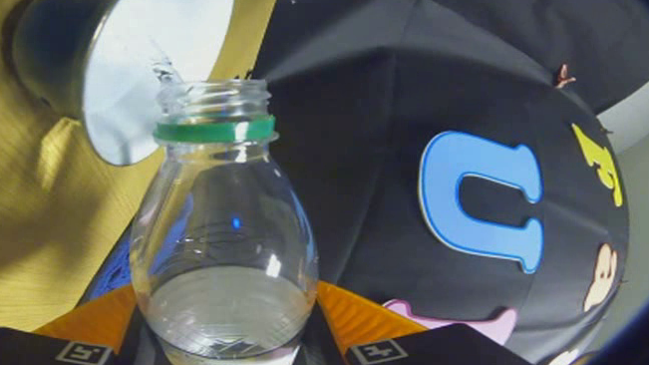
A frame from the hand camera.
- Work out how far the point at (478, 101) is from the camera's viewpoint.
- Approx. 56.9 cm.
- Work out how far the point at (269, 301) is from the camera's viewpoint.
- Approx. 8.9 cm.
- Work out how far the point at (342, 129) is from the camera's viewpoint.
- Approx. 56.7 cm.
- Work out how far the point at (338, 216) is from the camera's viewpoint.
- Approx. 48.3 cm.
